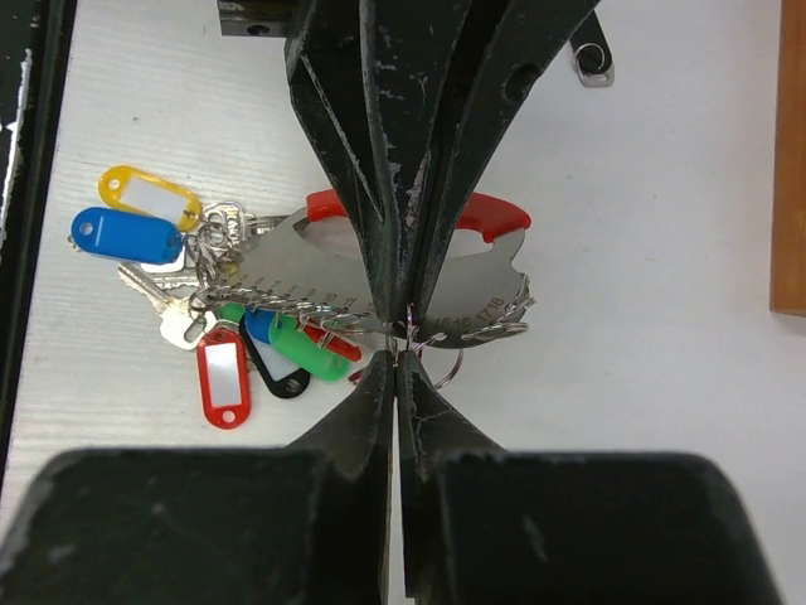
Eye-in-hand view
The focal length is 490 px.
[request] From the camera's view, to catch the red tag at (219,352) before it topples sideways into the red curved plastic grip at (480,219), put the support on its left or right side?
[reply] Right.
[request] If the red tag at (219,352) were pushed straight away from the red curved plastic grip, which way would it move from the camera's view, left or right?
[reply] Left.
